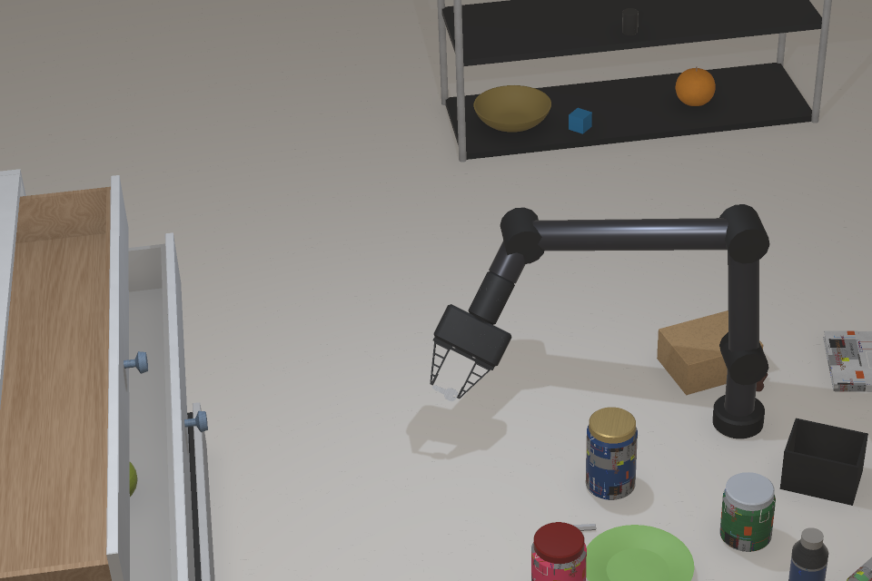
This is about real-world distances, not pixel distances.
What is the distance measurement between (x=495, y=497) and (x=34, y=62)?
68.56 inches

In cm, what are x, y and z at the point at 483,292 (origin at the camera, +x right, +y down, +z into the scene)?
(7.2, 0.3, 255.8)

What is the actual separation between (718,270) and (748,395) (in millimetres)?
446

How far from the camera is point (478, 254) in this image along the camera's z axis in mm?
3081

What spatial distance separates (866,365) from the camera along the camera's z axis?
9.057 ft

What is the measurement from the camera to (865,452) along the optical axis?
2547 millimetres

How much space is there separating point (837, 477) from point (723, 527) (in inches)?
7.72

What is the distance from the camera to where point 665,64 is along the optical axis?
11.924 feet

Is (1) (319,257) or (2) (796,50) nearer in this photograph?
(1) (319,257)

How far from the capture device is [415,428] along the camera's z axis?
2.695 m

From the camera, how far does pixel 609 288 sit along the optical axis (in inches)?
117.42

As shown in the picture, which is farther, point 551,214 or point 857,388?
point 551,214

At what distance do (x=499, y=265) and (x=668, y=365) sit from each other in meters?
0.394

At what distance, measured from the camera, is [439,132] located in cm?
343.9

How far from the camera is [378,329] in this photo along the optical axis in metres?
2.909

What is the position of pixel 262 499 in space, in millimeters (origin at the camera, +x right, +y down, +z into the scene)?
(-263, 318, 2575)

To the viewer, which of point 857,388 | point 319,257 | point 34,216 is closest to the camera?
point 34,216
